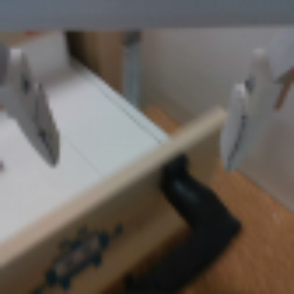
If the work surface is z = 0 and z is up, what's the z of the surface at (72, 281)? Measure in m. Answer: 0.083
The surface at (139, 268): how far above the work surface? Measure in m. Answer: 0.000
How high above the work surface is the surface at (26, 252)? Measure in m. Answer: 0.184
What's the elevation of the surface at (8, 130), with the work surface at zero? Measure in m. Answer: 0.108
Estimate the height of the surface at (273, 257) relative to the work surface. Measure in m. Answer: 0.000
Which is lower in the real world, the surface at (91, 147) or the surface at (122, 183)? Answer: surface at (91, 147)
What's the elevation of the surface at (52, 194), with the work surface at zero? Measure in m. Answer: 0.111
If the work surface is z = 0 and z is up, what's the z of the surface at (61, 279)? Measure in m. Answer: 0.105
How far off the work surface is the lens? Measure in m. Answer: 0.410
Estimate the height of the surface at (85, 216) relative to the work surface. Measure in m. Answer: 0.179
